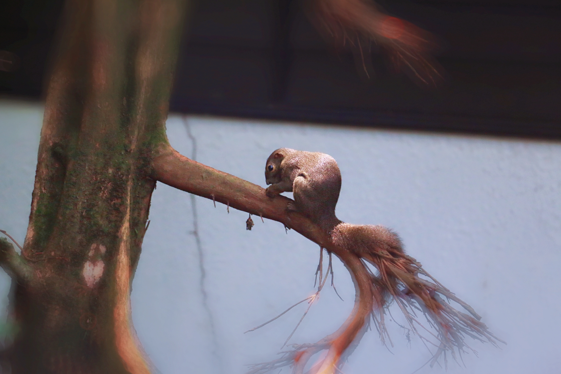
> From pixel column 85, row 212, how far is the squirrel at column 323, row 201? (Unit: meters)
0.303 m
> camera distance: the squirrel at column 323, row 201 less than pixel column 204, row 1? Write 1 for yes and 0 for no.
1
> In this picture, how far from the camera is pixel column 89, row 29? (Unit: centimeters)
70.0 cm
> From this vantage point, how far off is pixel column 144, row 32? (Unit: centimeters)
72.9 cm
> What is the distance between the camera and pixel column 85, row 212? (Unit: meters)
0.706 m
